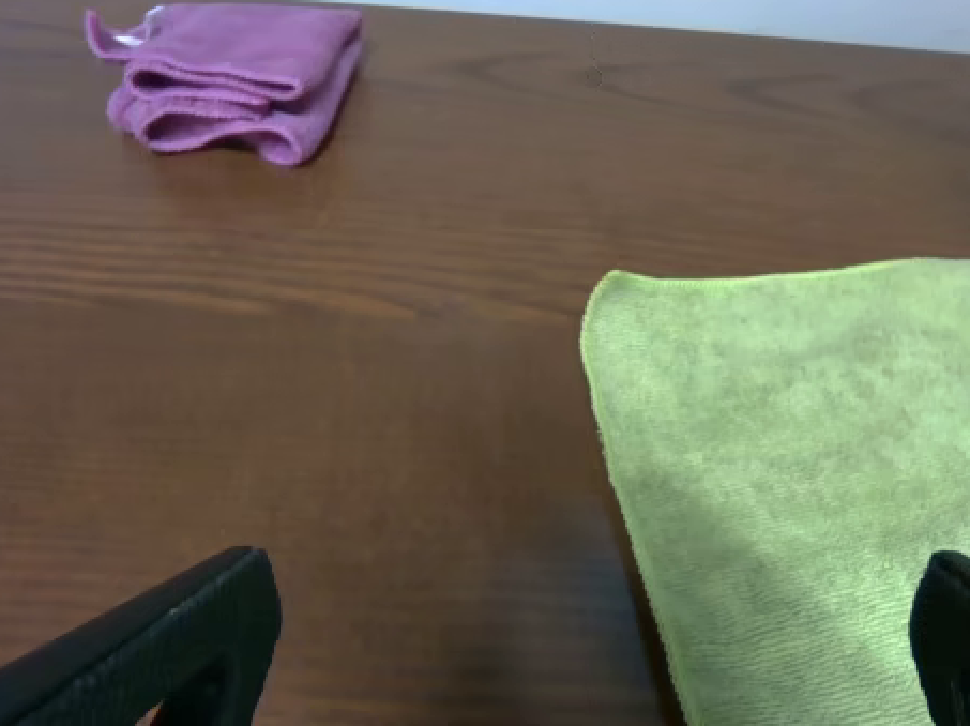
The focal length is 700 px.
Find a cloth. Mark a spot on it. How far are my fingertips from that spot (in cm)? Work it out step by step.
Where the fingertips would meet: at (583, 588), depth ≈ 9.5 cm
Cloth: at (238, 69), depth ≈ 36.6 cm
Forward = object depth - fingertip depth = 36.6 - 9.5 = 27.1 cm
Right of the fingertips ≈ -18.5 cm
Down from the fingertips ≈ -17.8 cm
Distance = √(forward² + right² + down²) = √(27.1² + (-18.5)² + (-17.8)²) = 37.3 cm
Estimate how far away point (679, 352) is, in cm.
31.4
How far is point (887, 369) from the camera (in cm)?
31.9
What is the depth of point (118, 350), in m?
0.285
